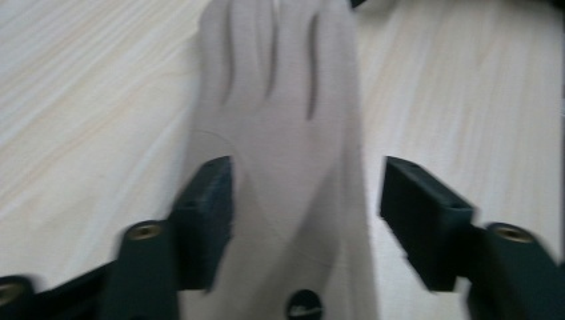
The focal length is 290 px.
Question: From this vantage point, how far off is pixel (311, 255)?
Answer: Its depth is about 0.13 metres.

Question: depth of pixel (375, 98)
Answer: Depth: 0.19 metres.

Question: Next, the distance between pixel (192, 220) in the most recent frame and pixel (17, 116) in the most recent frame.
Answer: The distance is about 0.15 metres.

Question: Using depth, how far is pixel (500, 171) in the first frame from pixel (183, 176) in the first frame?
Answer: It's about 0.19 metres.

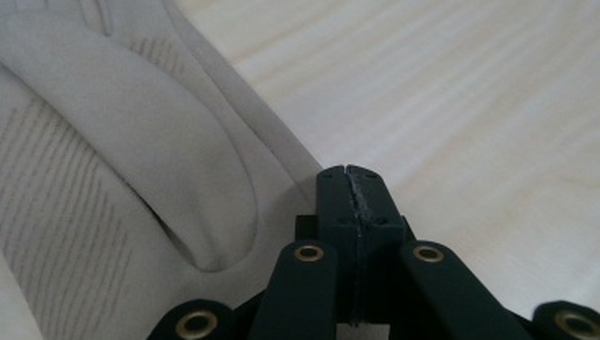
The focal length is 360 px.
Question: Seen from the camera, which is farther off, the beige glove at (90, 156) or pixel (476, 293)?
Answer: My answer is the beige glove at (90, 156).

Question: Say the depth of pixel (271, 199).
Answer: The camera is 0.10 metres from pixel (271, 199).

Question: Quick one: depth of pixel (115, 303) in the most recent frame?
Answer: It's roughly 0.09 metres from the lens.

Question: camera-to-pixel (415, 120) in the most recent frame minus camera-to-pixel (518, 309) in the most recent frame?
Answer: It's 0.03 metres deeper.

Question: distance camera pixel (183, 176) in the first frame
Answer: Depth: 0.15 metres.

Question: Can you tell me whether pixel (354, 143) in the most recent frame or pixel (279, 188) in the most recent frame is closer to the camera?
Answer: The closer one is pixel (279, 188) in the most recent frame.

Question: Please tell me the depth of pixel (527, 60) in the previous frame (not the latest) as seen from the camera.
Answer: Pixel (527, 60) in the previous frame (not the latest) sits about 0.23 metres away.

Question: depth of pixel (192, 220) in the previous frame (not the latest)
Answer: Its depth is about 0.07 metres.

